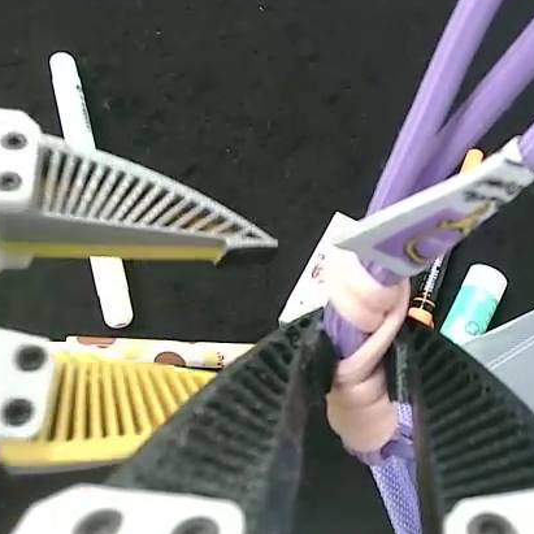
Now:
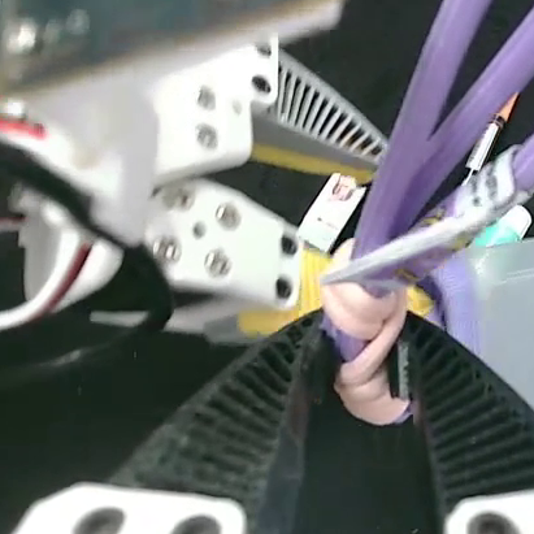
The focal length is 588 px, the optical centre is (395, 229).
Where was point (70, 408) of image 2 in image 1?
hidden
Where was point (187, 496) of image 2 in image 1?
on the gripper
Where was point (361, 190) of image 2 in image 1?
hidden
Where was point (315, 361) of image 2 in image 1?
on the gripper
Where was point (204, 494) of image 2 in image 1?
on the gripper
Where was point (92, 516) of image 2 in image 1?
on the gripper
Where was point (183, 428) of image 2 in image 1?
on the gripper
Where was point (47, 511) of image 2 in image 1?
on the gripper
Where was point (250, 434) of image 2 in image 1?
on the gripper
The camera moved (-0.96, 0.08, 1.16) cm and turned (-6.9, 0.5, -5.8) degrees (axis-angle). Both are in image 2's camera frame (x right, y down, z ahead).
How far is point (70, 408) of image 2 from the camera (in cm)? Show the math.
Same point in image 1: hidden, so can't triangulate
Depth by eye ≈ 22.6 cm
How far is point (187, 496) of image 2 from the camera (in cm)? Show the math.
Same point in image 1: it moves with the camera, so can't triangulate
Depth by eye ≈ 7.5 cm
